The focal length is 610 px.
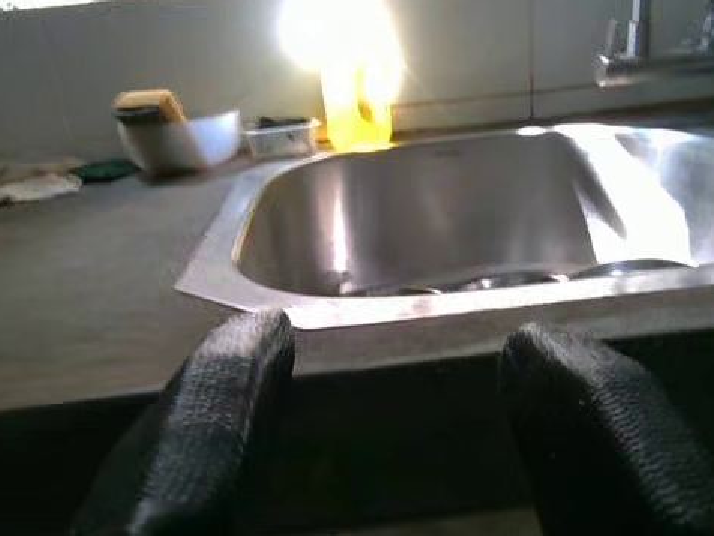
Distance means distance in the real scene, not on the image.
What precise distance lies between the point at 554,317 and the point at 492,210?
1.679 feet

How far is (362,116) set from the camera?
709 millimetres

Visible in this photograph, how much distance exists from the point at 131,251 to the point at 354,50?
1.300 ft

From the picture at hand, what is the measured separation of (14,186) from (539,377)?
72.4 centimetres

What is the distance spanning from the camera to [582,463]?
0.072 metres

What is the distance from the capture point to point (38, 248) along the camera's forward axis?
1.513ft

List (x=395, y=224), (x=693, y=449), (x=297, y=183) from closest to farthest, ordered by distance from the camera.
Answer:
(x=693, y=449) → (x=297, y=183) → (x=395, y=224)

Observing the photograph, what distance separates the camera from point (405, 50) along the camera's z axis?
0.753 m

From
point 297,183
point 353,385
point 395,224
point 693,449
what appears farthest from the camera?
point 395,224

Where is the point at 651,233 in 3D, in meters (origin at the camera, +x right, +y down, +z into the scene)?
(0.323, -0.038, 0.664)

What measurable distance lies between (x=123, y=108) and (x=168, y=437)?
2.143 ft

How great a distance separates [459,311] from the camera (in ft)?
0.891

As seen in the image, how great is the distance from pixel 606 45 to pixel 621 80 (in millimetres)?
126

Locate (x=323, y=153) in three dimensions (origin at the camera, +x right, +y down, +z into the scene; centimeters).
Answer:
(-3.8, -13.2, 70.6)

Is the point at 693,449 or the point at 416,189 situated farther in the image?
the point at 416,189

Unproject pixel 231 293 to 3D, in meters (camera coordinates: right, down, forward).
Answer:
(-0.066, 0.013, 0.321)

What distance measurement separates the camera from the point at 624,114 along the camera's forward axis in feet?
2.433

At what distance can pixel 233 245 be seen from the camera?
405 millimetres

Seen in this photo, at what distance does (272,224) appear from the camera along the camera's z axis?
58.8cm

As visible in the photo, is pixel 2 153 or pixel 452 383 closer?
pixel 452 383

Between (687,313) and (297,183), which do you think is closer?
(687,313)

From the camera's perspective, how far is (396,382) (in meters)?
0.234

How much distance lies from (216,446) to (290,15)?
75.0 cm
